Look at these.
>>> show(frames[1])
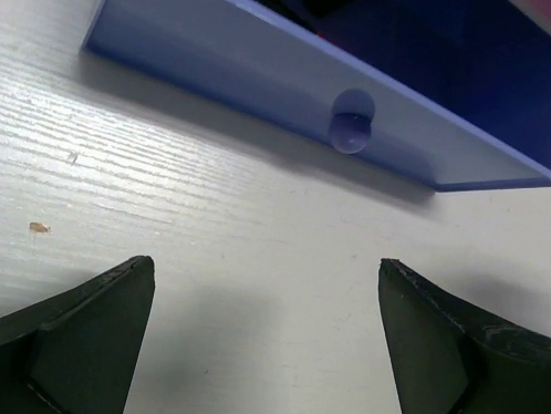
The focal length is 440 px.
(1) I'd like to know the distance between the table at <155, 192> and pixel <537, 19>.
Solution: About 19.6 centimeters
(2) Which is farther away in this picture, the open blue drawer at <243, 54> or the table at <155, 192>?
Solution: The table
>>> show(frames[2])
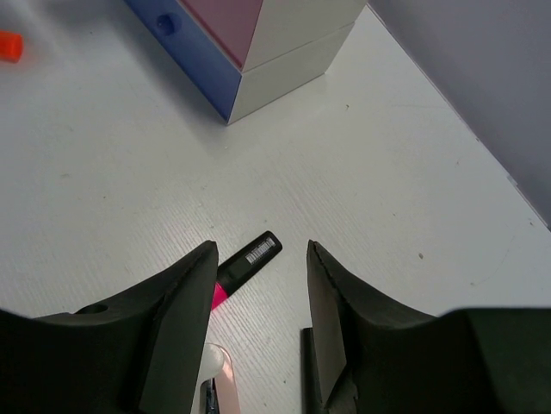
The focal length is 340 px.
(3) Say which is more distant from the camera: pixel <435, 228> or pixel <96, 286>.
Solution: Pixel <435, 228>
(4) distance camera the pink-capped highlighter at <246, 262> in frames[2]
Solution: About 30.8 centimeters
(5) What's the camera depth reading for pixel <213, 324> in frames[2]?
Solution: About 29.3 centimeters
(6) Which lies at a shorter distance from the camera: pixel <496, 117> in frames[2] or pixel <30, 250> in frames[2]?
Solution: Pixel <30, 250> in frames[2]
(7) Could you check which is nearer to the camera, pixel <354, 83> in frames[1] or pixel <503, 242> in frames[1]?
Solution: Pixel <354, 83> in frames[1]
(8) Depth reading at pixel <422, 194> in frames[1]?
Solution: About 28.0 centimeters
